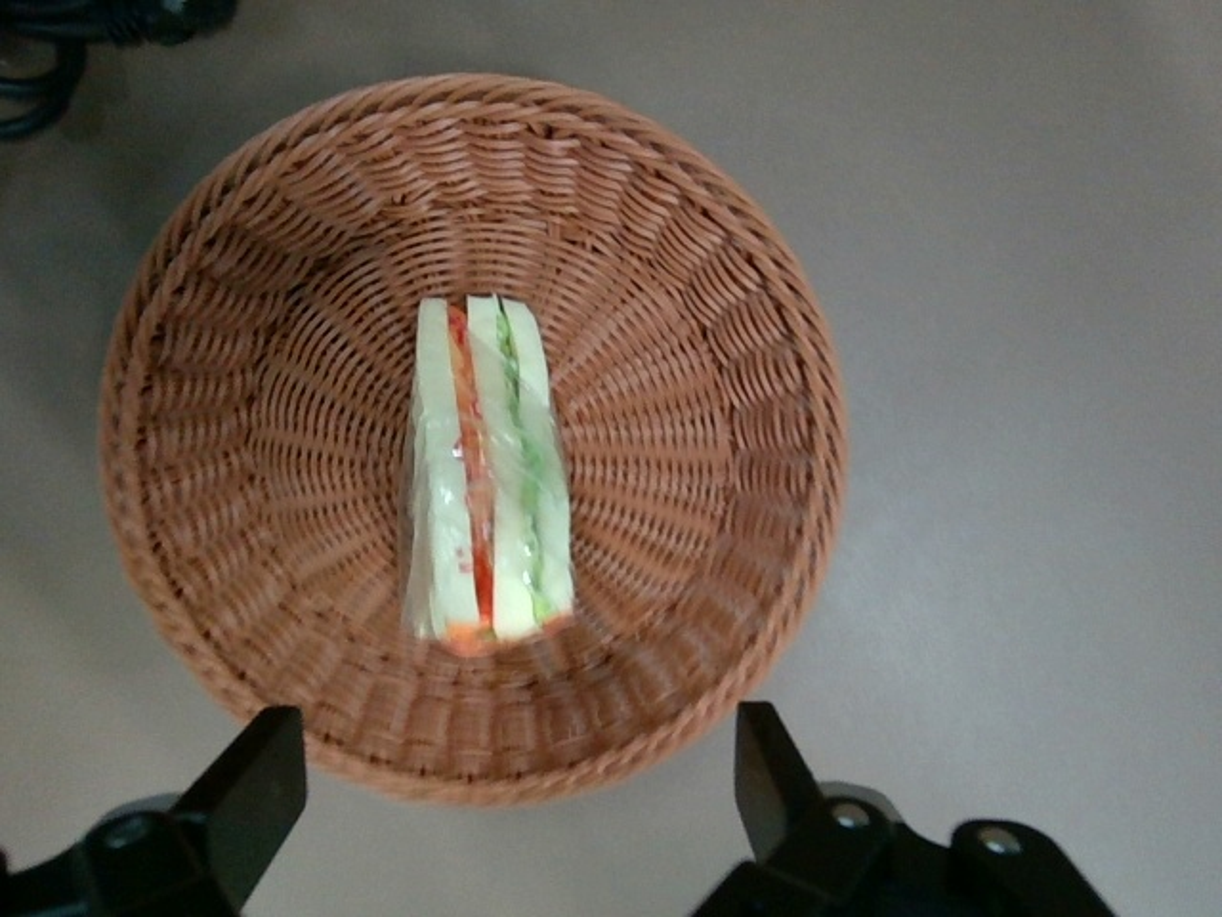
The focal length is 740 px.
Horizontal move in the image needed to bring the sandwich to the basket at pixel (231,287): left.
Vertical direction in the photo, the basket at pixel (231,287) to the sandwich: down.
